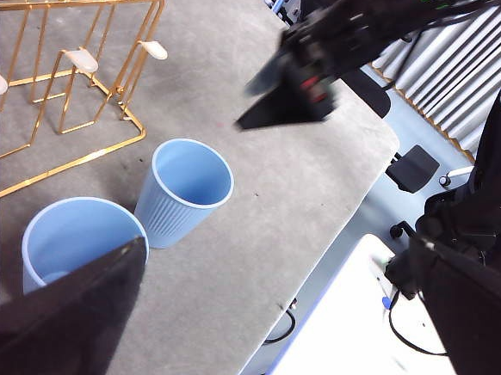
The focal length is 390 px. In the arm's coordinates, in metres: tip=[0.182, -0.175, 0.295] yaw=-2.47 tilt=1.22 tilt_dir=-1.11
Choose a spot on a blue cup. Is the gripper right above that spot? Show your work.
Blue cup: at (77, 229)
Going straight down, the gripper lands: below the image
Gap right in the image ≈ -0.071 m
Gap up in the image ≈ 0.119 m
Image right, in the arm's axes = (cos(yaw), sin(yaw)) = (cos(-2.47), sin(-2.47)) = (-0.783, -0.622)
Image up, in the arm's axes = (-sin(yaw), cos(yaw)) = (0.622, -0.783)
Move = gap right · image right + gap up · image up = -0.071 · (-0.783, -0.622) + 0.119 · (0.622, -0.783) = (0.130, -0.049) m
New position = tip + move = (0.182, -0.175) + (0.130, -0.049) = (0.312, -0.224) m
Length of the move = √(0.130² + (-0.049)²) = 0.139 m
Lined up (within 0.02 m)? 0.139 ≥ 0.02, so no
